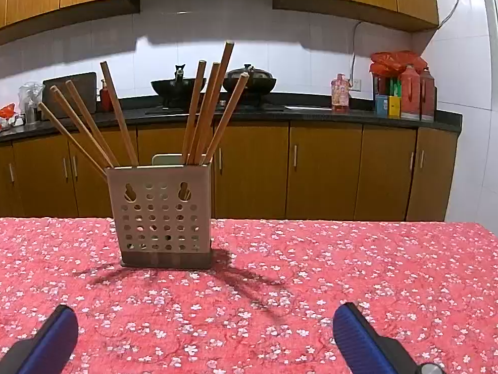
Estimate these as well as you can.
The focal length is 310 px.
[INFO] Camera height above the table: 0.224 m
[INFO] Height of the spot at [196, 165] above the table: 0.142 m
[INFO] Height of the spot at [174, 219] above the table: 0.073 m
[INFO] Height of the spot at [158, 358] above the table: 0.000 m
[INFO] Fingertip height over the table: 0.139 m
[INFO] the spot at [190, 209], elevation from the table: 0.086 m
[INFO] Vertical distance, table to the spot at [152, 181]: 0.124 m
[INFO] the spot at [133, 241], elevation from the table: 0.039 m
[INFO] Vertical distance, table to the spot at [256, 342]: 0.000 m
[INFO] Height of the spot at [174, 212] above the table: 0.081 m
